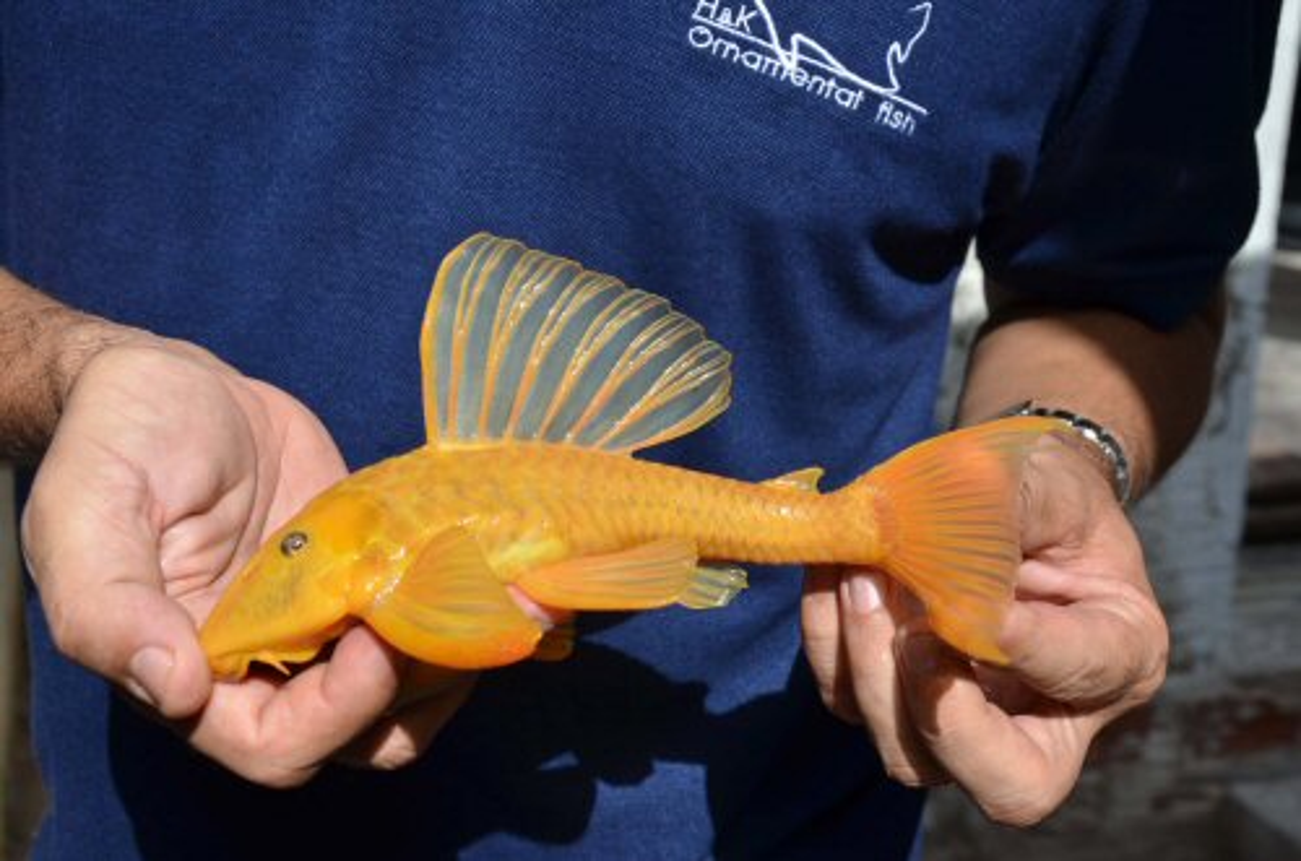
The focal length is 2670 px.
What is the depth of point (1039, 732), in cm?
78.7
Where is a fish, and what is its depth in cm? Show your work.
Pixel: (591, 492)
Opposite edges: (240, 570), (1021, 469)
Size in pixels = √((1021 − 240)² + (570 − 469)²) = 788 px
Actual size ≈ 22.0 cm
Depth = focal length × actual size ÷ size in pixels = 2670 × 22.0 ÷ 788 = 74.5 cm
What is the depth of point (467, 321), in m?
0.774
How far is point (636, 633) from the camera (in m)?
0.866
